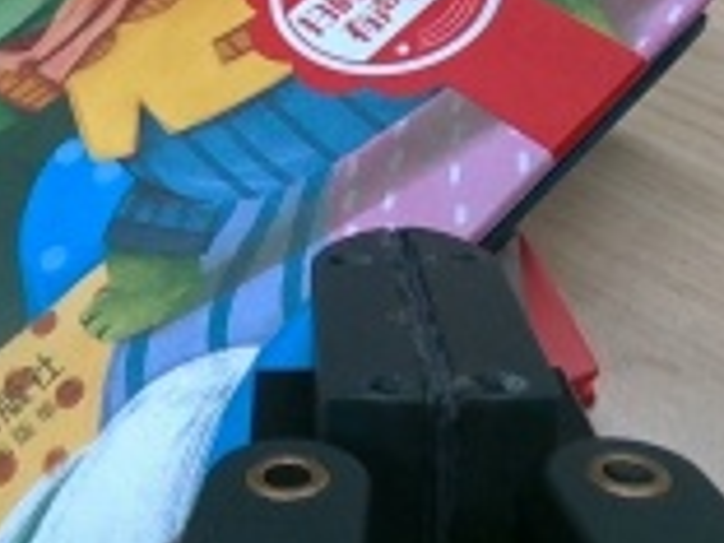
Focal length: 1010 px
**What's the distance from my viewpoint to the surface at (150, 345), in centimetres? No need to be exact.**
Depth: 9 cm.

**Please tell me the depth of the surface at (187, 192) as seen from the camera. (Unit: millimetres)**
I'd estimate 104 mm.

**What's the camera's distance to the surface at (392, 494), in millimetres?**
It's 75 mm away.

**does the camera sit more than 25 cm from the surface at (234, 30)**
No

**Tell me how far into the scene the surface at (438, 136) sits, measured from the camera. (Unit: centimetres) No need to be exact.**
Somewhere near 10 cm.

